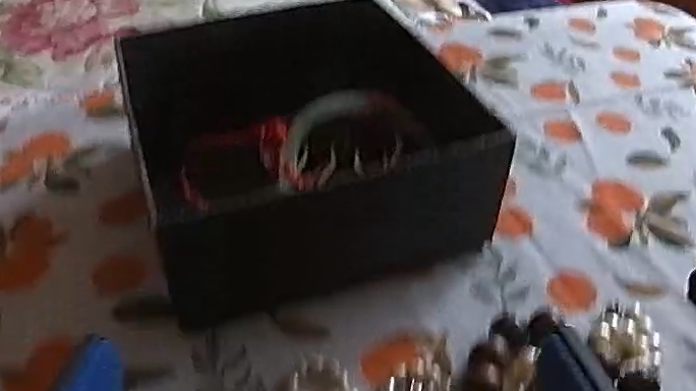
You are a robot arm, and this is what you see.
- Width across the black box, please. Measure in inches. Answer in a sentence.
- In reality, the black box is 5.7 in wide.
